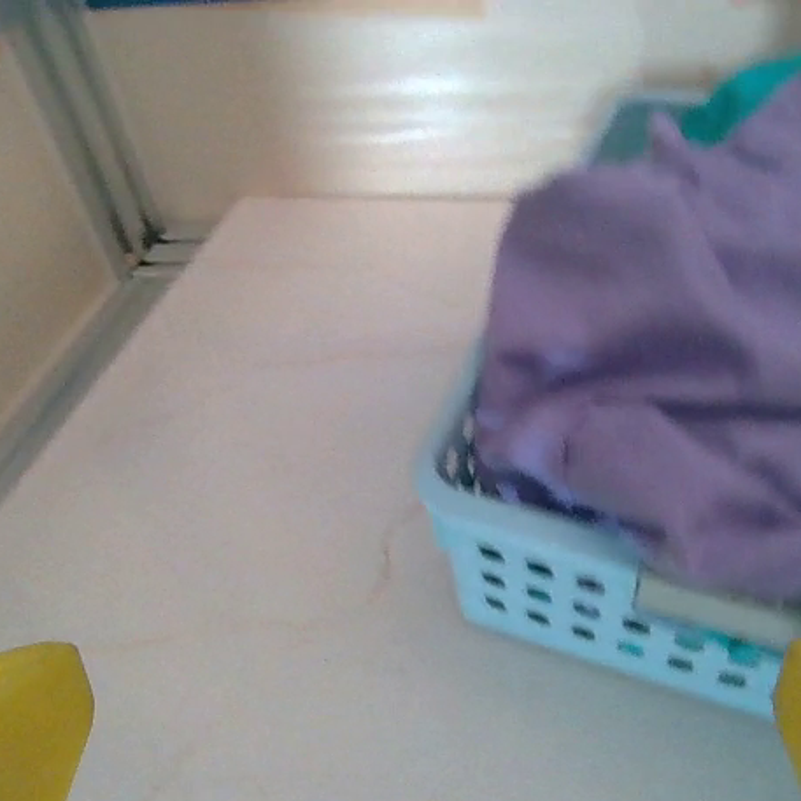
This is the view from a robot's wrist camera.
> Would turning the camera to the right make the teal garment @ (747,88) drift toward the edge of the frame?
No
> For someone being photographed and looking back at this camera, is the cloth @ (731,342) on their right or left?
Left
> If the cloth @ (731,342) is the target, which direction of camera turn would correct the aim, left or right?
Right
